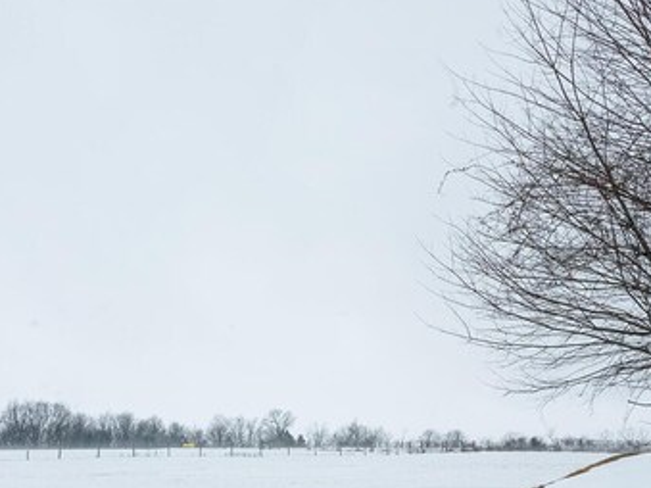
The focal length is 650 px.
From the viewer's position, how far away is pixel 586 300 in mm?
7707

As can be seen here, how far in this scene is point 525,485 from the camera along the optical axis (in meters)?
26.8

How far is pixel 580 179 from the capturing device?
6.80 meters

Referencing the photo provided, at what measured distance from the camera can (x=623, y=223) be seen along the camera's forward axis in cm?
692

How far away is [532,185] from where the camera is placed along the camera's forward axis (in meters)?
7.05

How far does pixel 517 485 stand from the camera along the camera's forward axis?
26.6 metres

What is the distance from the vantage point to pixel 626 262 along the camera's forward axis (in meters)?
7.30

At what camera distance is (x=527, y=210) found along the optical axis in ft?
24.9

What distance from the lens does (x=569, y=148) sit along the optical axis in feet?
24.0
